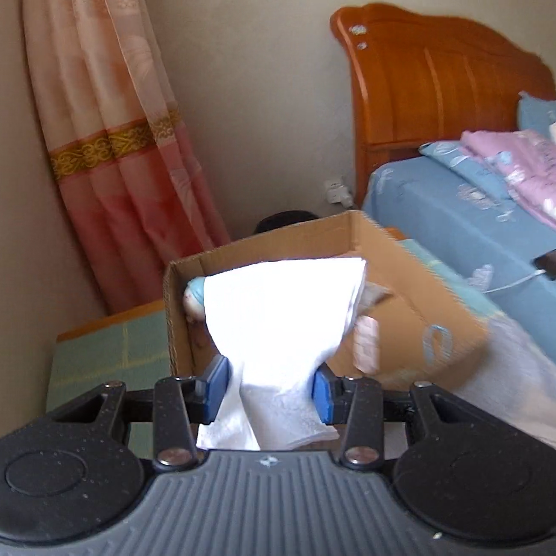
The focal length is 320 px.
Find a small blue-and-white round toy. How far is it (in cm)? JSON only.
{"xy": [194, 307], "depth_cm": 34.2}
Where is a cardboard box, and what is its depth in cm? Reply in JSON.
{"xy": [420, 302], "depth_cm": 31.4}
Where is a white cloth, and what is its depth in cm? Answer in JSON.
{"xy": [277, 319], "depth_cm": 14.0}
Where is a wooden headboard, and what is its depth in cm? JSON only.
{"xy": [427, 78], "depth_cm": 91.3}
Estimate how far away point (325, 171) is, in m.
1.201
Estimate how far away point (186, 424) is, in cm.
7.3
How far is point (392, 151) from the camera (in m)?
1.019
